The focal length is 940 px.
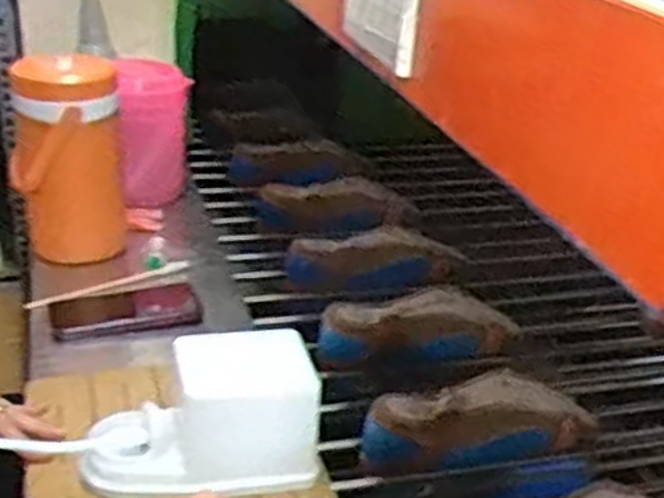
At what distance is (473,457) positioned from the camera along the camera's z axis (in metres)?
0.911

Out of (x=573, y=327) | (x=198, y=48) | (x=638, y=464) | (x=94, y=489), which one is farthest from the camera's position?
(x=198, y=48)

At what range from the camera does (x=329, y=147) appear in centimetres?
169.4

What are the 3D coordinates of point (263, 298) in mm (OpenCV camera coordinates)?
(-83, 61, 1148)

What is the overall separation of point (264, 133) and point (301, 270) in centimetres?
57.9

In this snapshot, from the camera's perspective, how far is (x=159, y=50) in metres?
1.576

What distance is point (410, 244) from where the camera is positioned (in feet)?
4.266

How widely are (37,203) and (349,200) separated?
18.64 inches

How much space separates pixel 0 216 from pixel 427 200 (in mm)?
663

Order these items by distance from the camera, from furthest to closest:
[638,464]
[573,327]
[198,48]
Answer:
[198,48] → [573,327] → [638,464]

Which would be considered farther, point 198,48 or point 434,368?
point 198,48

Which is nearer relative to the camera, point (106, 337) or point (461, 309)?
point (106, 337)

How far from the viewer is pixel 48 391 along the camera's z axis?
36.43 inches

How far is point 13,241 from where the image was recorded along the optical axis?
144.1cm

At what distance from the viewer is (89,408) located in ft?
3.062

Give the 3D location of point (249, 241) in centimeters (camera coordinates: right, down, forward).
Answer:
(-11.4, -1.0, 132.0)

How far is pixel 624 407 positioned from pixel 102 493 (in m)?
0.542

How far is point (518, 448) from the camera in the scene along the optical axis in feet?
3.021

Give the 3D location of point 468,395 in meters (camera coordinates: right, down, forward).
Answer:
(0.134, 0.144, 0.915)

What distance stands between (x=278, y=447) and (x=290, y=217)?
634 millimetres

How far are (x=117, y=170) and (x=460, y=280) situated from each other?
0.465 m

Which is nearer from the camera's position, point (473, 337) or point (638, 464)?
point (638, 464)

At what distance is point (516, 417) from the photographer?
0.927 m
